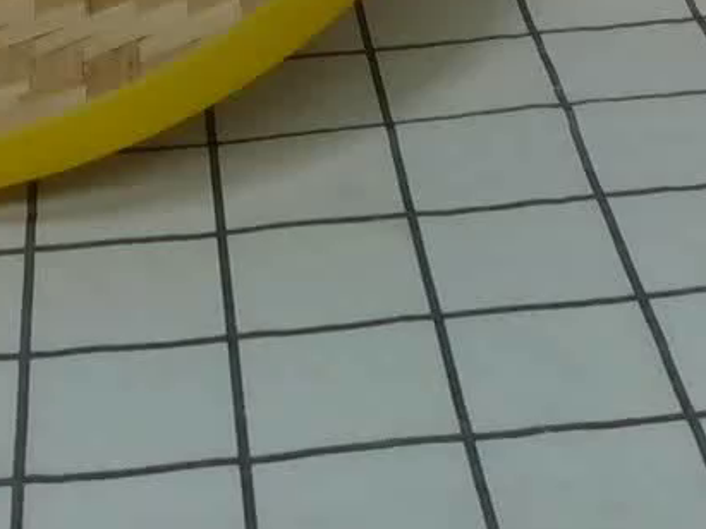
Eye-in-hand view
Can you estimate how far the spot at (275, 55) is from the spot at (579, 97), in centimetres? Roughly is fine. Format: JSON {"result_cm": 9}
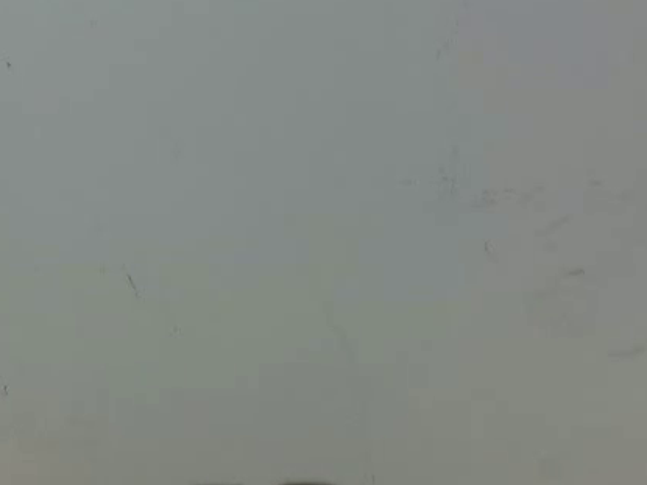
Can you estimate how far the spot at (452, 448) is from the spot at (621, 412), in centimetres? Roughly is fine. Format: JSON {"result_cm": 9}
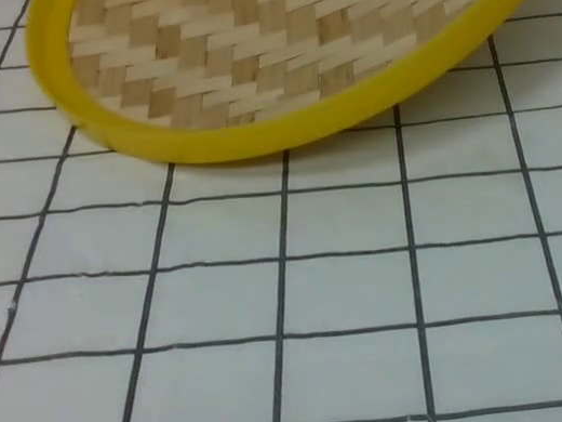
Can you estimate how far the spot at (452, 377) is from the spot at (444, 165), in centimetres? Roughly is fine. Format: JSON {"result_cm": 11}
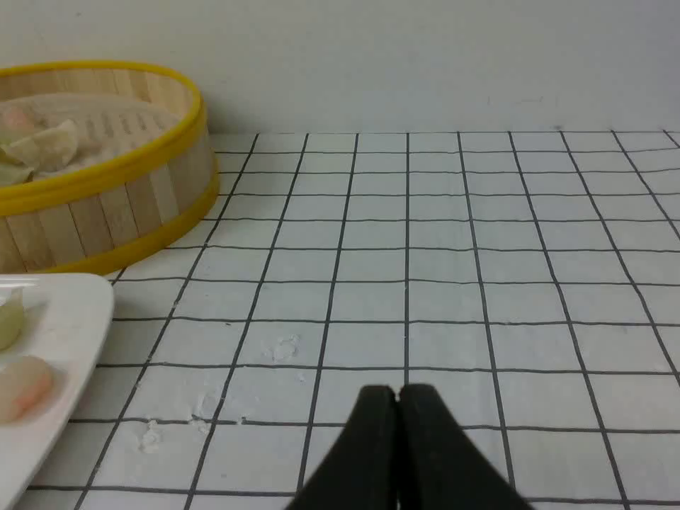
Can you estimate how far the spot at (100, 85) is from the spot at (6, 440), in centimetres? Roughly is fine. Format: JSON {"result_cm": 38}
